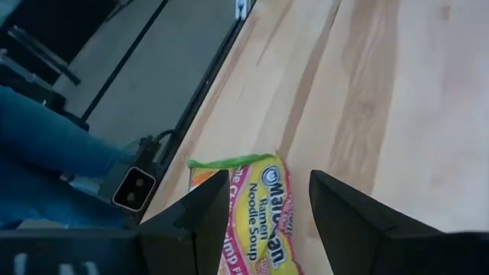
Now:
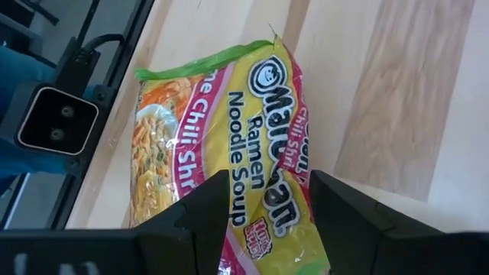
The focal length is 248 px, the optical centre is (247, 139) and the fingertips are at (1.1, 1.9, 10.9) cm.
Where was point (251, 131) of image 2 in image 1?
[261, 207]
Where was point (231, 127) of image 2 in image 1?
[249, 203]
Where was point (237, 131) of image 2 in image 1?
[252, 205]
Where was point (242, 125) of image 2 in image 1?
[256, 203]
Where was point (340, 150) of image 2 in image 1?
[311, 221]
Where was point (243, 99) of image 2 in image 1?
[257, 187]
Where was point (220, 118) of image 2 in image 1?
[243, 198]
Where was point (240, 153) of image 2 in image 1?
[254, 219]
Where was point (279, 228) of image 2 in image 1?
[275, 263]
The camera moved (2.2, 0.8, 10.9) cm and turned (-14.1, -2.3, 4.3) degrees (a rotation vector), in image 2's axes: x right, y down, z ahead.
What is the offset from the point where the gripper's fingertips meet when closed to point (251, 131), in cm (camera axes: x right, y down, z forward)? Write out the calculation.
In image 1: (261, 207)
Lens distortion: small
Without the rotation = (261, 207) rotated by (14.1, 2.3, -4.3) degrees = (273, 143)
Parallax in x = 273 − 251 = 22 px
Pixels from centre = 273 − 247 = 26 px
Depth = (focal length × move right − pixels from centre × move ahead) ÷ parallax = (248 × 2.2 − 26 × 10.9) ÷ 22 = (545.6 − 283.4) ÷ 22 = 262.2 ÷ 22 = 11.9 cm
Right of the camera = (x − centre x) × depth ÷ focal length = (251 − 247) × 11.9 ÷ 248 = 0.2 cm
Down from the camera = (y − centre y) × depth ÷ focal length = (131 − 139) × 11.9 ÷ 248 = -0.4 cm
Offset = (right, down, depth) − fingertips = (0.2, -0.4, 11.9) − (1.1, 1.9, 10.9) = (-0.9, -2.3, 1.0) cm
Between the fingers? no
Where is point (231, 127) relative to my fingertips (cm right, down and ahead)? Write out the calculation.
In image 1: (249, 203)
Lens distortion: small
Without the rotation = (249, 203) rotated by (14.1, 2.3, -4.3) degrees = (261, 140)
Parallax in x = 261 − 231 = 30 px
Pixels from centre = 261 − 247 = 14 px
Depth = (focal length × move right − pixels from centre × move ahead) ÷ parallax = (248 × 2.2 − 14 × 10.9) ÷ 30 = (545.6 − 152.6) ÷ 30 = 393 ÷ 30 = 13.1 cm
Right of the camera = (x − centre x) × depth ÷ focal length = (231 − 247) × 13.1 ÷ 248 = -0.8 cm
Down from the camera = (y − centre y) × depth ÷ focal length = (127 − 139) × 13.1 ÷ 248 = -0.6 cm
Offset = (right, down, depth) − fingertips = (-0.8, -0.6, 13.1) − (1.1, 1.9, 10.9) = (-1.9, -2.5, 2.2) cm
Between the fingers? no
